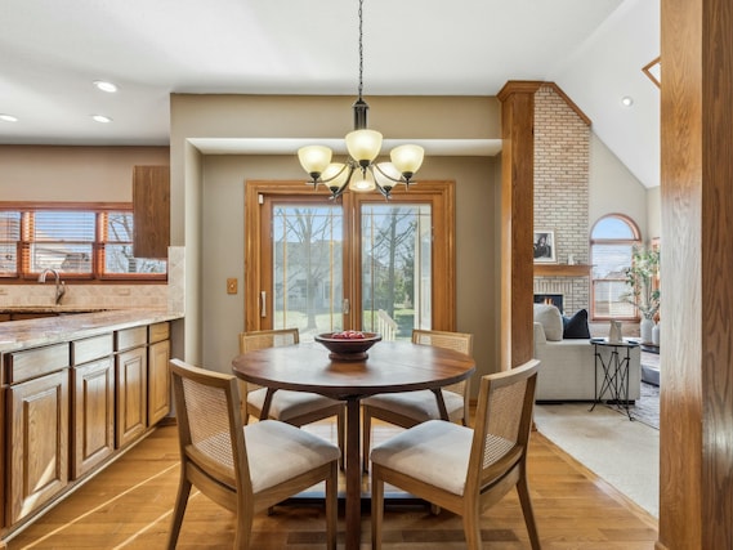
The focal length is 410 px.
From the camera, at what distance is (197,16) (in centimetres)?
225

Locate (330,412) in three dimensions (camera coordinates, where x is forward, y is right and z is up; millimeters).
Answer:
(2294, -202, -769)

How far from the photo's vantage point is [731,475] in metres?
1.50

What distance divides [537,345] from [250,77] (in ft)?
10.7

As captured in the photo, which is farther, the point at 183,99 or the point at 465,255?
the point at 465,255

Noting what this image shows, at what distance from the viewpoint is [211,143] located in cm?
334

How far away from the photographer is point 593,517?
6.69 ft

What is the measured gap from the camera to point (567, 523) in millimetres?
1986

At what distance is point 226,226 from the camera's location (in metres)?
3.64

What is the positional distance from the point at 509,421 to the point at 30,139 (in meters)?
5.06

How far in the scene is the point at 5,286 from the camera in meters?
4.17

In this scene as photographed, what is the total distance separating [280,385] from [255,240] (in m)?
2.33

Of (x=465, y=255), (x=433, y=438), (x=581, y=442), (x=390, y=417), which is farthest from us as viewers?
(x=465, y=255)

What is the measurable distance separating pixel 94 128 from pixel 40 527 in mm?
3356

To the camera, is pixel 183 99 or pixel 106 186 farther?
pixel 106 186

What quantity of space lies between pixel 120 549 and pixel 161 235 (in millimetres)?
2273

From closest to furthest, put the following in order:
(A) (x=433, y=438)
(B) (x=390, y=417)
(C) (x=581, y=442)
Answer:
(A) (x=433, y=438) → (B) (x=390, y=417) → (C) (x=581, y=442)

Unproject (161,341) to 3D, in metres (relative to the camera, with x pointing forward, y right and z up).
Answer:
(3.06, -1.53, -0.50)

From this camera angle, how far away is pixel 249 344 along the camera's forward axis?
259cm

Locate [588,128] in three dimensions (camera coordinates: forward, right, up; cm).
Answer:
(701, 374, 248)

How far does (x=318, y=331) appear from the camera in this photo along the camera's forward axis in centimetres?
382

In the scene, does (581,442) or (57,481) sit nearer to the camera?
(57,481)

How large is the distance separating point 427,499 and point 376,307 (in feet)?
7.69
